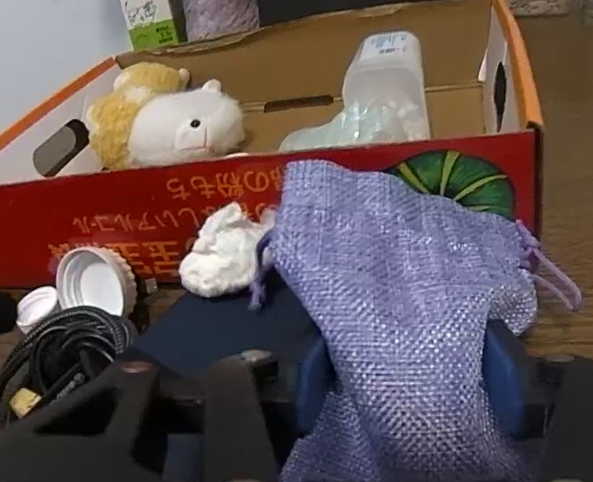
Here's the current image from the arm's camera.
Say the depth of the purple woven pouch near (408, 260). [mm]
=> 136 mm
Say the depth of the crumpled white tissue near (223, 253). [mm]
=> 196 mm
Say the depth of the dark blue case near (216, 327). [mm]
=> 187 mm
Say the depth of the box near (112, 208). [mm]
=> 243 mm
